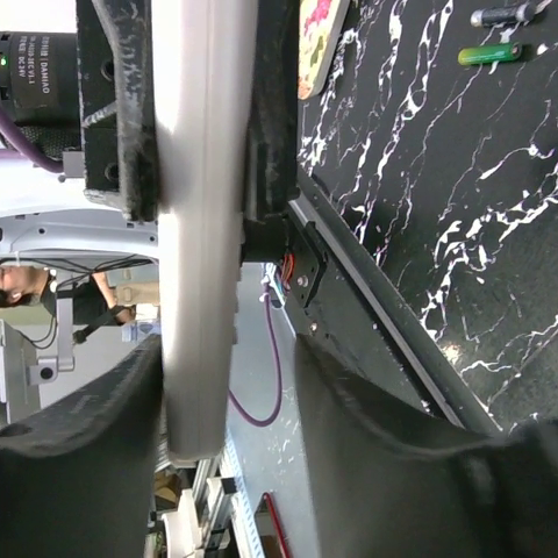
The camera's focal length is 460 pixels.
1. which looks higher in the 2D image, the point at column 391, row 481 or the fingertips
The fingertips are higher in the 2D image.
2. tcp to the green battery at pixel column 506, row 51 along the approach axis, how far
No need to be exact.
Around 20 centimetres to go.
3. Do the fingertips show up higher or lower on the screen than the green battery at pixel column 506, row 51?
The fingertips are lower in the frame.
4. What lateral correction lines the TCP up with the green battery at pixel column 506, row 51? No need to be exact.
About 17 centimetres to the right, I think.
